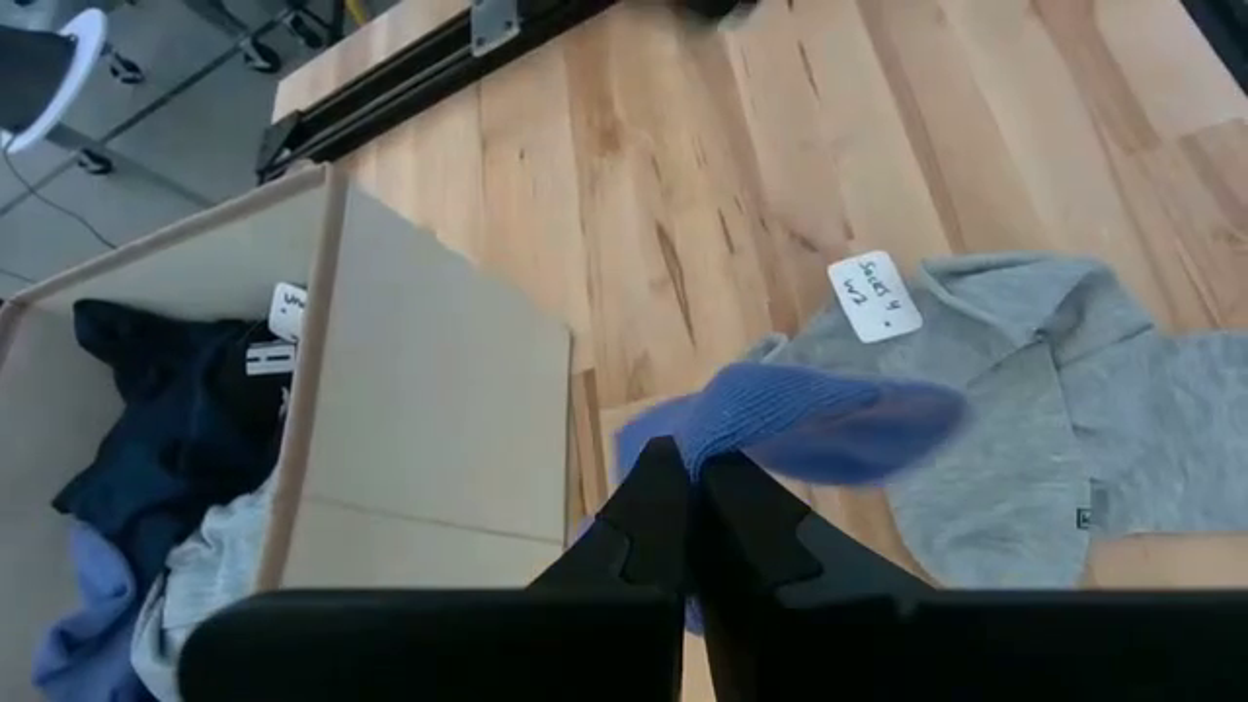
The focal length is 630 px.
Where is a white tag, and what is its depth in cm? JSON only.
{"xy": [868, 283], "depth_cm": 33.8}
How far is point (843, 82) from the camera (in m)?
0.409
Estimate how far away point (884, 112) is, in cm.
38.8
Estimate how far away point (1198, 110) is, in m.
0.309
